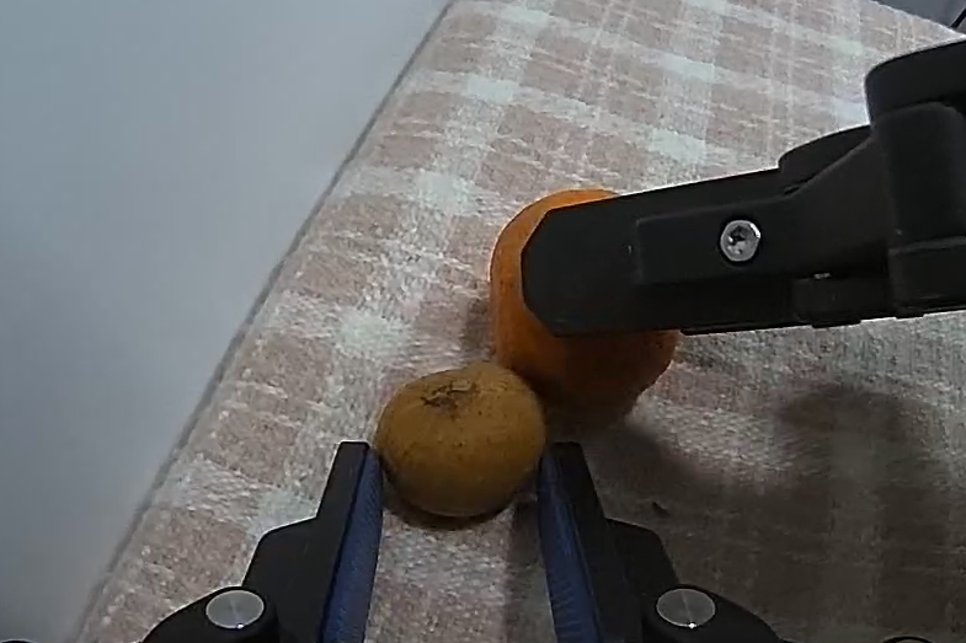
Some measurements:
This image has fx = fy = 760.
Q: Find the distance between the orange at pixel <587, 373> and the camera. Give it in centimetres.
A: 11.6 cm.
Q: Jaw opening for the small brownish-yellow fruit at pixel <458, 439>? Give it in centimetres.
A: 2.7 cm.
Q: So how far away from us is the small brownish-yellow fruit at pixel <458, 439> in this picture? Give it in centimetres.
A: 11.5 cm.
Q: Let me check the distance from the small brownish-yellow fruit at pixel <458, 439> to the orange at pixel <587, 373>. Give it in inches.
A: 0.9 in.
